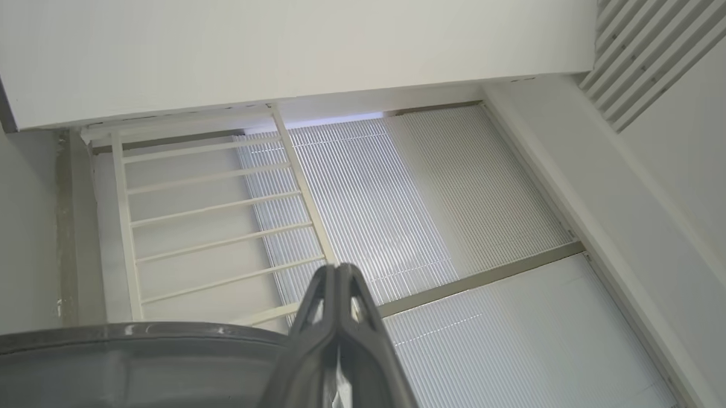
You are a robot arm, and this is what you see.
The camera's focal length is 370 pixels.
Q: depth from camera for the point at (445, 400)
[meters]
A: The camera is 1.36 m from the point at (445, 400).
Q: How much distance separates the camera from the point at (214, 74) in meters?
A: Looks like 1.17 m.
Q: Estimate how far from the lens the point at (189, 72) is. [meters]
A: Maybe 1.14 m.
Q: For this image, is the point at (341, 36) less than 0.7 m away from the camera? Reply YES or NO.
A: NO
